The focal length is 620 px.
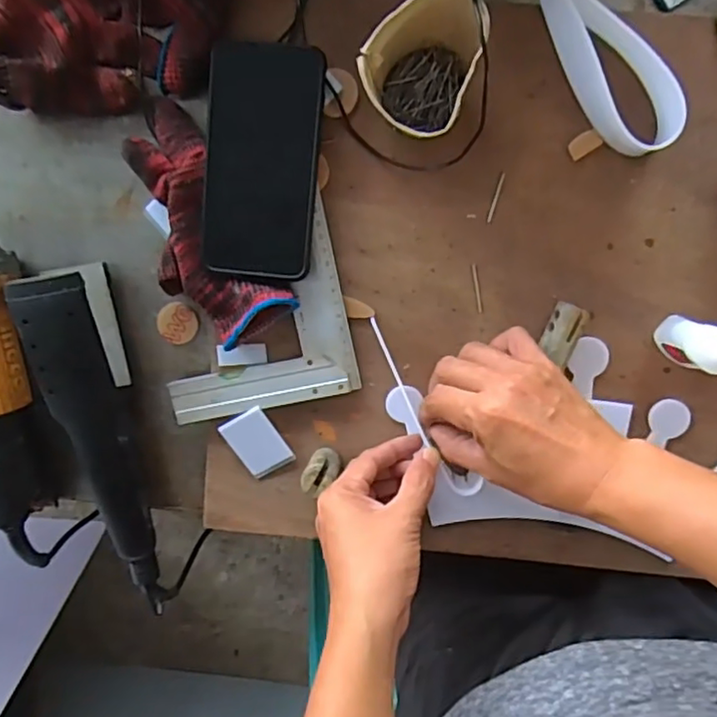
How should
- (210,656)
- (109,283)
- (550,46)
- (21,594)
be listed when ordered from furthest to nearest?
1. (210,656)
2. (21,594)
3. (109,283)
4. (550,46)

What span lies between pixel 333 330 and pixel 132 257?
0.18m

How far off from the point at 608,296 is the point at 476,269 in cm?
10.1

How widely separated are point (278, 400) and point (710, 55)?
1.307 feet

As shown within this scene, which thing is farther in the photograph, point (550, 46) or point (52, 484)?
point (52, 484)

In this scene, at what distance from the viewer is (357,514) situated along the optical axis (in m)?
0.42

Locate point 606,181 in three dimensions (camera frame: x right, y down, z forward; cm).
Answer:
(18.4, -13.1, 45.9)

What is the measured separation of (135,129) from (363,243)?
20.0cm

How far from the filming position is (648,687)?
1.304ft

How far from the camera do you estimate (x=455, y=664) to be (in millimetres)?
487

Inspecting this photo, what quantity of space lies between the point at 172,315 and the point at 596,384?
1.129 feet

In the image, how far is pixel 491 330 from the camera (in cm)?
48.0

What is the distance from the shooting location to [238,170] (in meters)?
0.45

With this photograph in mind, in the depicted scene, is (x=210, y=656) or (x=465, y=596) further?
(x=210, y=656)

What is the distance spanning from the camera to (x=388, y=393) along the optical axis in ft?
1.61

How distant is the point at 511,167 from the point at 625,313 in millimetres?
141

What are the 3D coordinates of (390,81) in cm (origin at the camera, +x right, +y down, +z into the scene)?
(2.3, -19.7, 44.2)

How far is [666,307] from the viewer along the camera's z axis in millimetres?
468

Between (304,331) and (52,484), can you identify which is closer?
(304,331)

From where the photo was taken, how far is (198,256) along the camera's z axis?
0.46m

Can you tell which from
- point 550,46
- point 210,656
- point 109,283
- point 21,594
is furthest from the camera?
point 210,656

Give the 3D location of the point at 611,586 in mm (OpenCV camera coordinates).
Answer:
(201, 181, 492)

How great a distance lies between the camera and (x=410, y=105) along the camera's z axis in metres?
0.44
